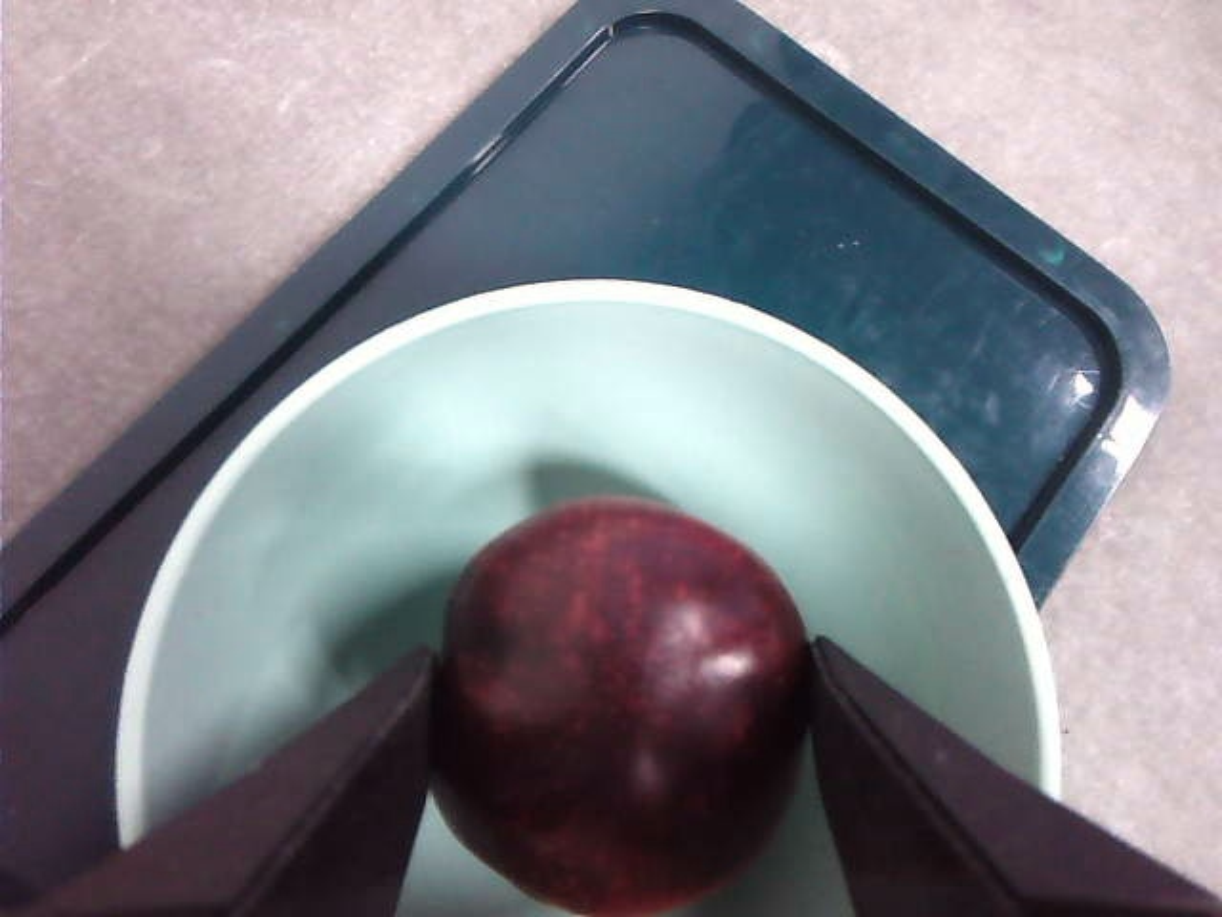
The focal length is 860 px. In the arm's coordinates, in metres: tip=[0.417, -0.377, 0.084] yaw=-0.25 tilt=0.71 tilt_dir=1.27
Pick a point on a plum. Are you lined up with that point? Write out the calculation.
Plum: at (621, 698)
Spot straight below the gripper: (632, 668)
Offset right in the image ≈ -0.002 m
Offset up in the image ≈ -0.006 m
Image right, in the arm's axes = (cos(yaw), sin(yaw)) = (cos(-0.25), sin(-0.25)) = (0.969, -0.247)
Image up, in the arm's axes = (-sin(yaw), cos(yaw)) = (0.247, 0.969)
Move = offset right × image right + offset up × image up = -0.002 × (0.969, -0.247) + (-0.006) × (0.247, 0.969) = (-0.003, -0.005) m
New position = tip + move = (0.417, -0.377) + (-0.003, -0.005) = (0.414, -0.382) m
Length of the move = √((-0.003)² + (-0.005)²) = 0.006 m
Lined up (within 0.02 m)? 0.006 < 0.02, so yes
